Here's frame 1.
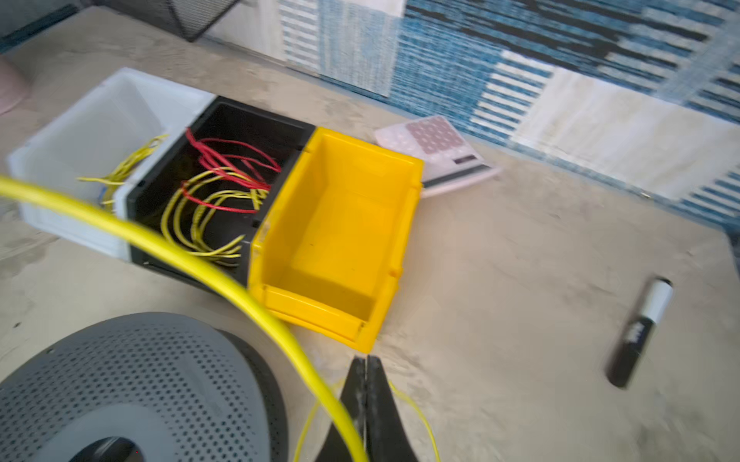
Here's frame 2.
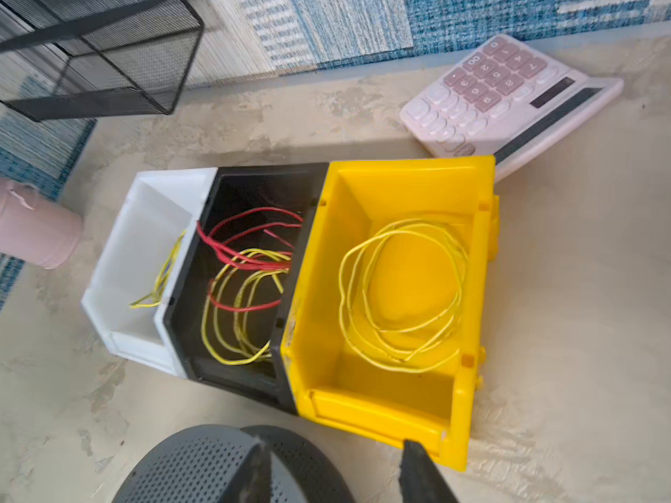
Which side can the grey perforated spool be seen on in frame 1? left
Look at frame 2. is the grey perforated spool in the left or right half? left
